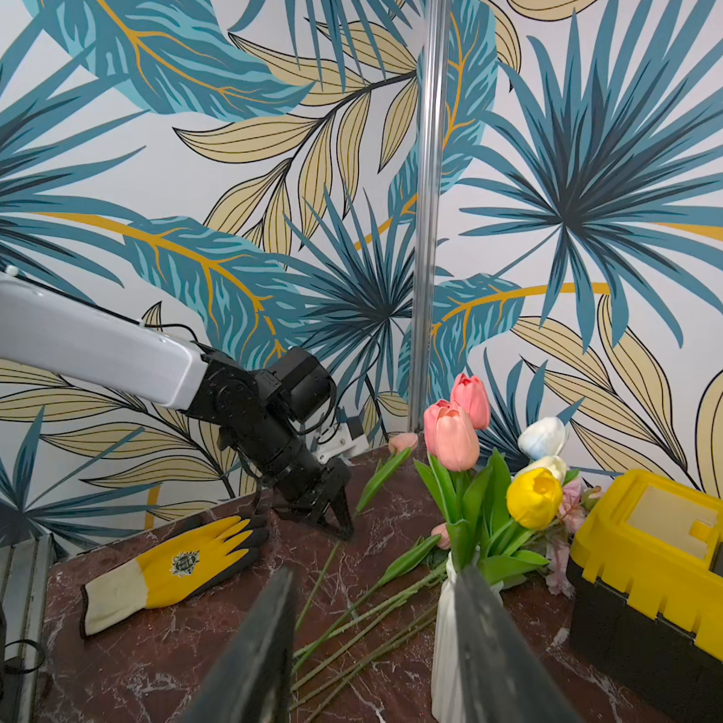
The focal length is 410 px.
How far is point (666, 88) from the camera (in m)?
0.51
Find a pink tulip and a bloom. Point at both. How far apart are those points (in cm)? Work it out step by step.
Pink tulip: at (469, 395), depth ≈ 33.9 cm
Bloom: at (534, 490), depth ≈ 27.2 cm
Offset in the image plane ≈ 6.0 cm
Depth offset = 33.9 - 27.2 = 6.7 cm
Straight-line distance = √(offset in the image plane² + depth offset²) = √(6.0² + 6.7²) = 9.0 cm
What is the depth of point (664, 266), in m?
0.54
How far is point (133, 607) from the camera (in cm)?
52.6
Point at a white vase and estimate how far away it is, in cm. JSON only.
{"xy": [445, 661], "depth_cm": 39.6}
